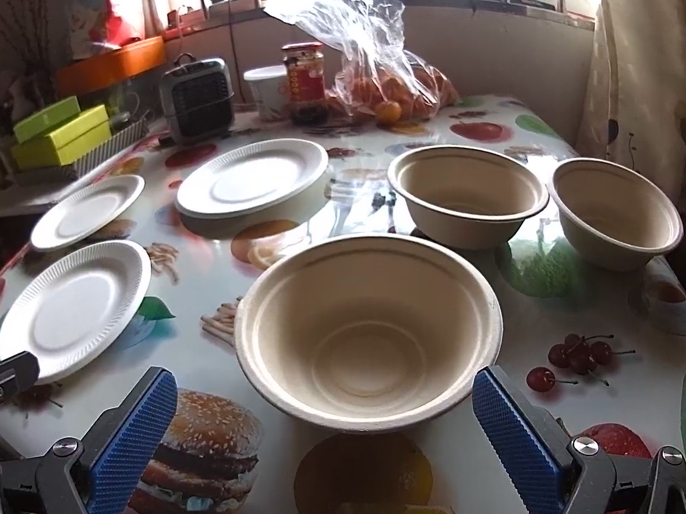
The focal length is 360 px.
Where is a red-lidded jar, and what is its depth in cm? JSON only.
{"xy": [301, 58], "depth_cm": 47.9}
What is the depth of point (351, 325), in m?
0.221
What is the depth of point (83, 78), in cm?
62.6
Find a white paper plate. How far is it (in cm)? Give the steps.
Pixel: (253, 176)
Opposite edges: (177, 202), (326, 154)
Size in pixels = √((326 − 177)² + (202 − 154)²) = 157 px
True size ≈ 17.1 cm
Distance from the camera = focal length × true size / size in pixels = 360 × 17.1 / 157 = 39.2 cm
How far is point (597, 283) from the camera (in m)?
0.216
